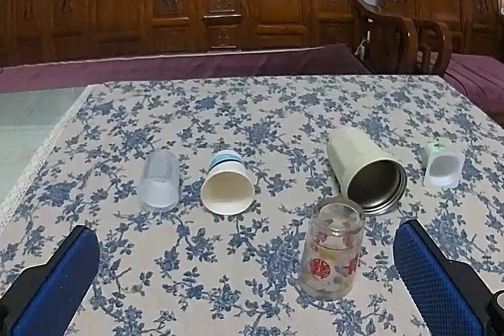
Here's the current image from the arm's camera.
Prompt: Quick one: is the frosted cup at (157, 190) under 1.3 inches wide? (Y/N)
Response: N

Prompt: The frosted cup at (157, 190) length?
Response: 3.5 inches

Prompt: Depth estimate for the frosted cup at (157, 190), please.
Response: 19.2 inches

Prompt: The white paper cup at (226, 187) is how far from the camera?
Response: 19.0 inches

